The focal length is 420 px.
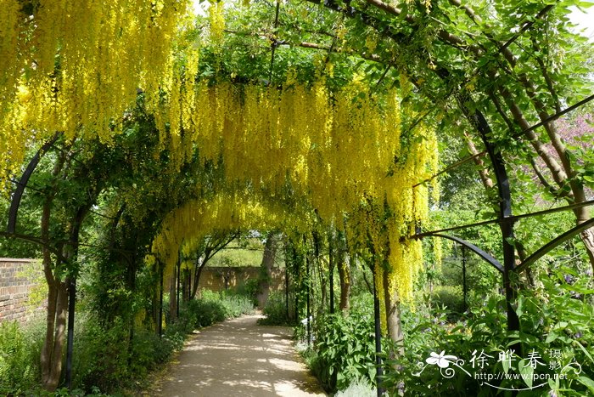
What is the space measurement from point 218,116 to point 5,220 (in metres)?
8.64

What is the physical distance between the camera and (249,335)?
9891 mm

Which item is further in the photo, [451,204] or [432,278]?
[451,204]

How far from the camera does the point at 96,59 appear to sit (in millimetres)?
2080

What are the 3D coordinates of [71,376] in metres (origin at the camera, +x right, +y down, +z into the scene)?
(-2.16, 1.70, 4.04)

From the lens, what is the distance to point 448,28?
2107mm

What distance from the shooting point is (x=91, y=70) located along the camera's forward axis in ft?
6.95

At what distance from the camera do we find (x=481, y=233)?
8.91 metres

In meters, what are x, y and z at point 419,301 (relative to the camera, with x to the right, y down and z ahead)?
(1.70, 1.42, 5.83)

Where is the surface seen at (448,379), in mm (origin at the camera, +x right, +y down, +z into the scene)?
(657, 784, 1828)

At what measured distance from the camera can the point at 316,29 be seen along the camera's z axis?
114 inches

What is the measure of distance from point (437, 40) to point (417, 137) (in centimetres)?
68

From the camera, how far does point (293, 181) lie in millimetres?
4461

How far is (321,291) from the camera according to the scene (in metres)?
8.57

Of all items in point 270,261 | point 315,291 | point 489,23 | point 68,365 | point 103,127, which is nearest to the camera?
point 489,23

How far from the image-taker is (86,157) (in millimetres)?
3279

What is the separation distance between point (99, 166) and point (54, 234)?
0.75 metres

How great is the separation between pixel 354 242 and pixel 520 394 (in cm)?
237

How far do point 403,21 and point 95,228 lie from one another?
18.0 feet

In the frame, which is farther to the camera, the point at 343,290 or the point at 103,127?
the point at 343,290

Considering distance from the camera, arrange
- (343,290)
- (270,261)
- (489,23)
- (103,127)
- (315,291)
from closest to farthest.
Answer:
1. (489,23)
2. (103,127)
3. (343,290)
4. (315,291)
5. (270,261)

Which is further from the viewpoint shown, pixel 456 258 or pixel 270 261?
pixel 270 261

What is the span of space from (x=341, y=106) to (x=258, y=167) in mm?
985
